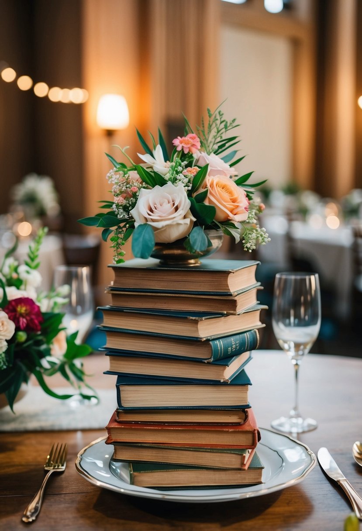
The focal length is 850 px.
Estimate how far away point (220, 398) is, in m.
0.969
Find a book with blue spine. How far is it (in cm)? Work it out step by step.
Location: (181, 393)
Edges: (117, 393), (247, 393)
Size in pixels = 247 - 117 = 130 px
Physical size ~ 14.9 cm
Depth = focal length * physical size / size in pixels = 850 * 14.9 / 130 = 97.4 cm
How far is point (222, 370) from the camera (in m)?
0.964
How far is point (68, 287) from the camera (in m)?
1.342
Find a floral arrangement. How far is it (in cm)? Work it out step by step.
Location: (181, 192)
Edges: (81, 222), (251, 171)
Size in pixels = sqrt((251 - 81)**2 + (222 - 171)**2) = 177 px
Physical size ~ 20.7 cm
Depth = focal length * physical size / size in pixels = 850 * 20.7 / 177 = 99.4 cm
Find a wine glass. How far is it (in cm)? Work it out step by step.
Location: (295, 333)
Edges: (293, 432), (297, 274)
Size in pixels = sqrt((297 - 293)**2 + (432 - 274)**2) = 158 px
Physical size ~ 22.2 cm
Depth = focal length * physical size / size in pixels = 850 * 22.2 / 158 = 119.4 cm
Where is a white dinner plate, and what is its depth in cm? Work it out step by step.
Location: (270, 453)
Edges: (81, 474), (313, 466)
Size in pixels = sqrt((313 - 81)**2 + (474 - 466)**2) = 232 px
Physical size ~ 26.6 cm
Depth = focal length * physical size / size in pixels = 850 * 26.6 / 232 = 97.5 cm
